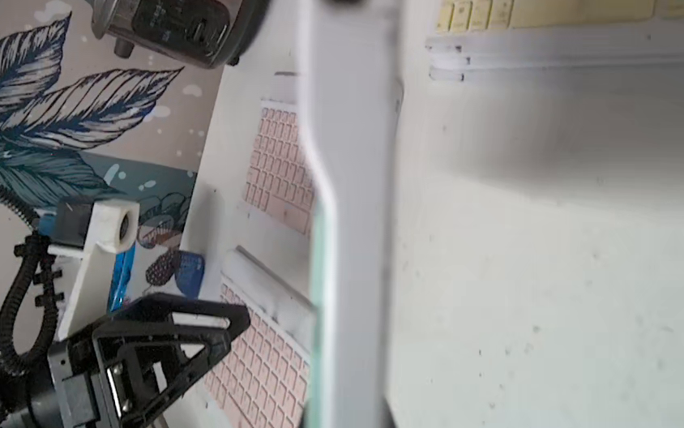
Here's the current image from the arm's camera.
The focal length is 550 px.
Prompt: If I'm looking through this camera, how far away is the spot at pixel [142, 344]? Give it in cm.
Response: Around 35.4 cm.

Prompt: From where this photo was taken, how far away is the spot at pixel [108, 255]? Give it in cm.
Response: Around 38.2 cm.

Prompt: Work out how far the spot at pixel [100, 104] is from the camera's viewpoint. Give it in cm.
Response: Around 74.5 cm.

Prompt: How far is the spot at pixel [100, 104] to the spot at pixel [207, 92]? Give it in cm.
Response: Around 14.9 cm.

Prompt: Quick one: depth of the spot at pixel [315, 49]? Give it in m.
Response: Around 0.048 m.

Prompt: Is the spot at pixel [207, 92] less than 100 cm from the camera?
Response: Yes.

